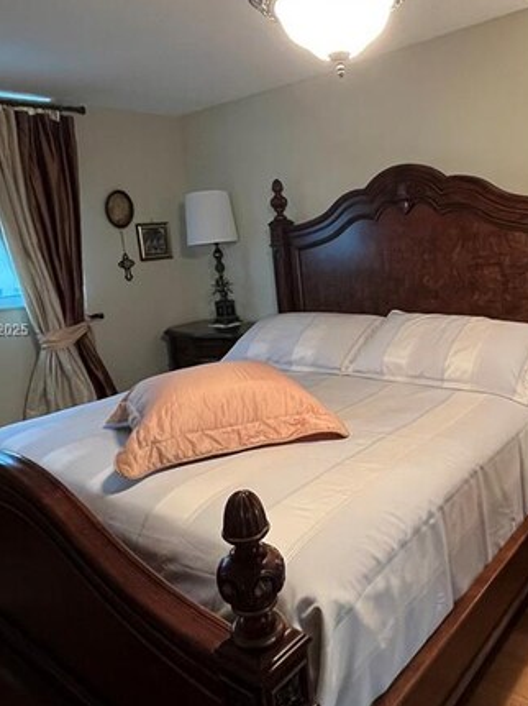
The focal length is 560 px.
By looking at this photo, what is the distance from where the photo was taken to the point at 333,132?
3.18m

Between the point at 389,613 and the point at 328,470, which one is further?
the point at 328,470

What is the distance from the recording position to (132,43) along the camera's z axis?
266cm

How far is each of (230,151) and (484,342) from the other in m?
2.36

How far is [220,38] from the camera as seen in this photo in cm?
262

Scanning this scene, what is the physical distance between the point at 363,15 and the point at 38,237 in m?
2.63

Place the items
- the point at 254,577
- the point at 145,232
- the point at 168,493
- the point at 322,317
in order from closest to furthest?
the point at 254,577 < the point at 168,493 < the point at 322,317 < the point at 145,232

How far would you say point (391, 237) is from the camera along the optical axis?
9.63 feet

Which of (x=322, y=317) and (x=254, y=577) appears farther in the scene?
(x=322, y=317)

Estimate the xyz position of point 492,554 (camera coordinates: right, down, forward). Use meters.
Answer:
(0.70, 0.60, 1.64)

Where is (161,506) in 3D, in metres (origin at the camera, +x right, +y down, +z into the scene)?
(-0.23, 0.36, 1.41)

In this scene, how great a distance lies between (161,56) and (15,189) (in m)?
1.12

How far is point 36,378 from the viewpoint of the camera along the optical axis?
11.5 ft

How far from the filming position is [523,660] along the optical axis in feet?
5.61

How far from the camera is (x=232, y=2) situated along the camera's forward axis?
223 cm

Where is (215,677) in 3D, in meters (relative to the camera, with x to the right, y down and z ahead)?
(-0.07, 0.56, 1.02)

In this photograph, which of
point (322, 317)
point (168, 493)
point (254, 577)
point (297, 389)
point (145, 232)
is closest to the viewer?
point (254, 577)

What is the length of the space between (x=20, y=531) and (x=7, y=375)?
6.63ft

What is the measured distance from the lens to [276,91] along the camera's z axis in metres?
3.46

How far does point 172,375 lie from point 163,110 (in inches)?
104

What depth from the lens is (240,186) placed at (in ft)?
12.6

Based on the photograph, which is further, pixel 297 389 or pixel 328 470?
pixel 297 389

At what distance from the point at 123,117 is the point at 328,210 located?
1623 mm
